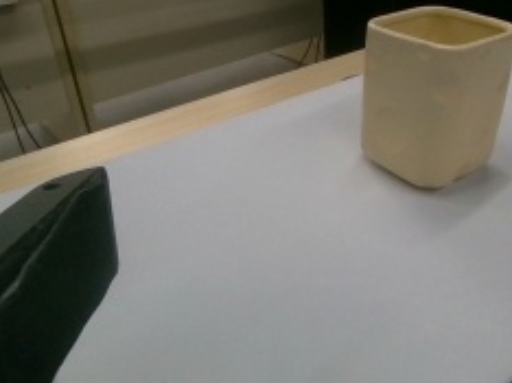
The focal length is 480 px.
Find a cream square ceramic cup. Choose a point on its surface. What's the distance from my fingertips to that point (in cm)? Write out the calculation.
Where the fingertips would meet: at (329, 185), depth ≈ 11.4 cm
Cream square ceramic cup: at (438, 49), depth ≈ 28.3 cm
Forward = object depth - fingertip depth = 28.3 - 11.4 = 16.9 cm
Right of the fingertips ≈ 7.9 cm
Down from the fingertips ≈ -7.0 cm
Straight-line distance = √(forward² + right² + down²) = √(16.9² + 7.9² + (-7.0)²) = 19.9 cm
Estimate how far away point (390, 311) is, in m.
0.250
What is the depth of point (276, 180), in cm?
35.8
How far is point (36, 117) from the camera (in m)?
1.368
